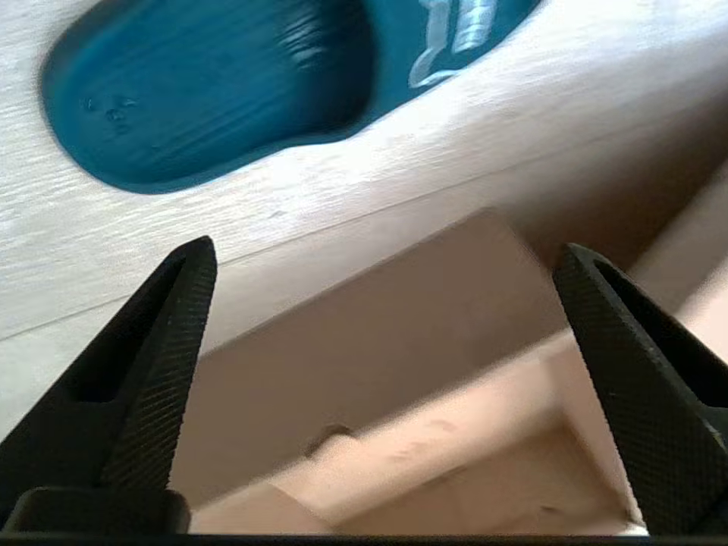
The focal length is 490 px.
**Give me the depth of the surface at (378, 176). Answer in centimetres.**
Around 33.4 cm

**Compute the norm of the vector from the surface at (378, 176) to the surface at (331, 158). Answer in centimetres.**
Around 3.6 cm

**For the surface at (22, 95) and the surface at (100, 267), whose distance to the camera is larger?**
The surface at (100, 267)

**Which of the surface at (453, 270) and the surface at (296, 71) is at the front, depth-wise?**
The surface at (296, 71)

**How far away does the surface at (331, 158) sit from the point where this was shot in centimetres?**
Around 31.9 cm

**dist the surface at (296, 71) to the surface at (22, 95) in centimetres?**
Around 14.8 cm

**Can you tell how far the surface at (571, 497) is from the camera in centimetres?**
Around 49.8 cm

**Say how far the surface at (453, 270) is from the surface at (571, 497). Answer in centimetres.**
Around 31.1 cm

